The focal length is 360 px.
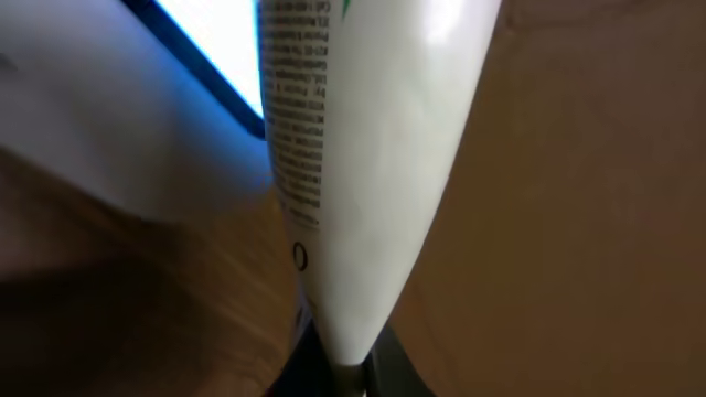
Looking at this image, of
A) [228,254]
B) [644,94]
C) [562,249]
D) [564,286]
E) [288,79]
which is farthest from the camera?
[564,286]

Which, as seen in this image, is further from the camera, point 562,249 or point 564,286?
point 564,286

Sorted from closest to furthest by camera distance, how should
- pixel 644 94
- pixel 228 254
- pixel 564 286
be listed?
1. pixel 228 254
2. pixel 644 94
3. pixel 564 286

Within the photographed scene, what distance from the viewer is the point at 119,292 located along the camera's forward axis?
130mm

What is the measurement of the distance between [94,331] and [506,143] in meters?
0.246

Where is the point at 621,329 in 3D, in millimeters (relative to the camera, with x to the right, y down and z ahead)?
(250, 122, 326)

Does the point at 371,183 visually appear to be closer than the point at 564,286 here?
Yes

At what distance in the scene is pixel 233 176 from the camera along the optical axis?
0.175m

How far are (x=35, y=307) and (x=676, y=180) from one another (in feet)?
1.057

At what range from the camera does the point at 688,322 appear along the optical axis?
0.295m

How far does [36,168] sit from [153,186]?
0.037 meters

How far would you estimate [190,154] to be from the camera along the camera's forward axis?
0.152 meters

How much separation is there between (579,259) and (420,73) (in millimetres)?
303

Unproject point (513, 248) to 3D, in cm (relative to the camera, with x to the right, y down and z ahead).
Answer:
(14.0, 4.4, 30.5)

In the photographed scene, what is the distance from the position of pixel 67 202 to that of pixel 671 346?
453 millimetres

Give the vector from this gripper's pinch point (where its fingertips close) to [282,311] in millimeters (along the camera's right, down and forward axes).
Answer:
(-38, 31, 110)

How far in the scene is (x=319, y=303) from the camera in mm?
69

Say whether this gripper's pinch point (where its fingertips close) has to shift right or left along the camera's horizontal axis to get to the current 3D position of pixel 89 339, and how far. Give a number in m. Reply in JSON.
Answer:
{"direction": "left", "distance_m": 0.089}

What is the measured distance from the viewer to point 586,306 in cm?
32.2

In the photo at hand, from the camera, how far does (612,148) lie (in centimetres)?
22.1

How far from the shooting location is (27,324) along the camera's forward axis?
108 millimetres

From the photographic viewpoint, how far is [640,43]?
7.12 inches

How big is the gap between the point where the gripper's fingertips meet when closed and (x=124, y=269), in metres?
0.092

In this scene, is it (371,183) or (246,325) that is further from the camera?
(246,325)

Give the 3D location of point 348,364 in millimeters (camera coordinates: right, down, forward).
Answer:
(0, 32, 68)

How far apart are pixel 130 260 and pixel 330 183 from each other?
110mm

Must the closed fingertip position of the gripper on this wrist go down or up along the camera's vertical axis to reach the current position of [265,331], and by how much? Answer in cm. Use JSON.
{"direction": "down", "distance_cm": 3.8}
